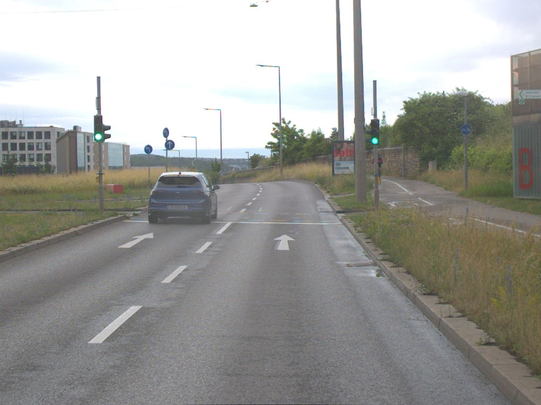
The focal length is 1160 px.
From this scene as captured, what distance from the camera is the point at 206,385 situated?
27.7 feet

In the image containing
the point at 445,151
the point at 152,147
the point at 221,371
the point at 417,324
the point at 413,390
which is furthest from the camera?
the point at 152,147

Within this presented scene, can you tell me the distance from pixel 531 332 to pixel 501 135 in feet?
191

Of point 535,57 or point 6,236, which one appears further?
point 535,57

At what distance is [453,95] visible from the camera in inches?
2750

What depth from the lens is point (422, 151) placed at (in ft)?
242

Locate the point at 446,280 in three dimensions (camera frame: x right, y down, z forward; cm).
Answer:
(212, 94, 1397)

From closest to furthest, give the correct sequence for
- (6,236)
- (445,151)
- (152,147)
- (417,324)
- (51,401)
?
(51,401) → (417,324) → (6,236) → (445,151) → (152,147)

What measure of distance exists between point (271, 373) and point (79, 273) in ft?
29.1

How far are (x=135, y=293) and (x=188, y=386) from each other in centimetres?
660

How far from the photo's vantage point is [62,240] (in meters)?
24.1

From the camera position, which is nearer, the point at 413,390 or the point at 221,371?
the point at 413,390

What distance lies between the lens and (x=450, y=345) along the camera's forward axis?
1063cm

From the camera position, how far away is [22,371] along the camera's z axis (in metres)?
8.98

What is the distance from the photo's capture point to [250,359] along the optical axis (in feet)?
31.4

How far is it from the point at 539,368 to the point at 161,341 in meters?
3.63

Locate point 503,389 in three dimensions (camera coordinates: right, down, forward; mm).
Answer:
(1696, 1351, 8425)

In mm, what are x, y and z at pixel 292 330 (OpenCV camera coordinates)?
(219, 1251, 11349)

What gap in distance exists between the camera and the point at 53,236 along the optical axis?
933 inches

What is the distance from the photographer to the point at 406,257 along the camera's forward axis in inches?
731

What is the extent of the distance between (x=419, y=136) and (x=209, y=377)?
206ft

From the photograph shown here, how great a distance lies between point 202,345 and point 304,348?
36.1 inches
